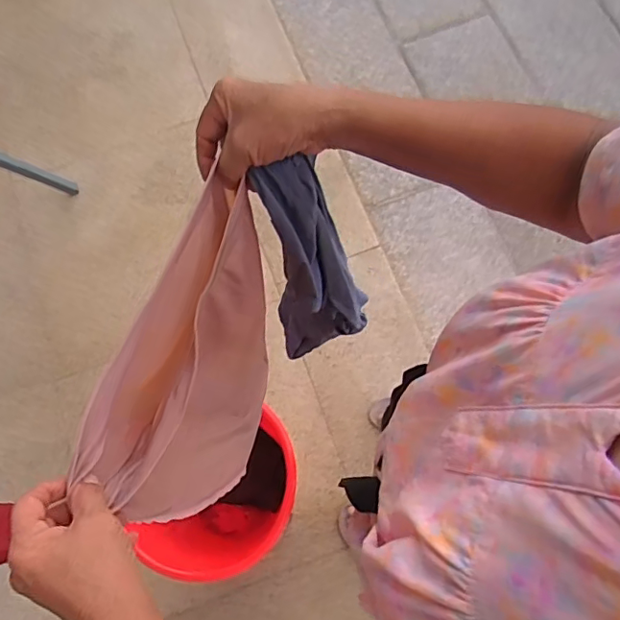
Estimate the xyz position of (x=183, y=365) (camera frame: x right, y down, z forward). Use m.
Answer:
(-0.104, 0.046, 0.444)

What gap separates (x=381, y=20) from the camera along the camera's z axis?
165.6cm

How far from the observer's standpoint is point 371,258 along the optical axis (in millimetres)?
1420

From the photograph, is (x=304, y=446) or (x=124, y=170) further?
(x=124, y=170)

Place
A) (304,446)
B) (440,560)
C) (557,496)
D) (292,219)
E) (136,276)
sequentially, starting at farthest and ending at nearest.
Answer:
(136,276), (304,446), (292,219), (440,560), (557,496)

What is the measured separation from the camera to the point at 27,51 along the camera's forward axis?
1683 mm

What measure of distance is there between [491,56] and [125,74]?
3.560ft

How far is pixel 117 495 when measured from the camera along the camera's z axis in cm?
41.1

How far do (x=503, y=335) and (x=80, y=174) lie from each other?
4.971 ft

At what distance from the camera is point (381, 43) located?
1.619 meters

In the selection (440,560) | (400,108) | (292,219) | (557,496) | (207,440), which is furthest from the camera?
(207,440)

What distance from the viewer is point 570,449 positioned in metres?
0.237

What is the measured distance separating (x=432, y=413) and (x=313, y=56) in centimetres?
151.6

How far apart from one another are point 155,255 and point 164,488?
1.037 m

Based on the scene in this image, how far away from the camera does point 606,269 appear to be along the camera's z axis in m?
0.290

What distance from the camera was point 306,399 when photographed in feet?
4.335

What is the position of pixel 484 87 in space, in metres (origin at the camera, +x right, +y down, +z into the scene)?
(0.531, -0.678, 1.638)

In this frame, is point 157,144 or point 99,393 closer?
point 99,393

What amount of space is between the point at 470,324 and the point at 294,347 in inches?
14.87

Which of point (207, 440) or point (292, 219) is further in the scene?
point (207, 440)

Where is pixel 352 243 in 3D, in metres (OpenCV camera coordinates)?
(0.115, -0.180, 1.452)

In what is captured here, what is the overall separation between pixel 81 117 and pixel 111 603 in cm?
159.3

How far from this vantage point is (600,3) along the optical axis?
58.25 inches
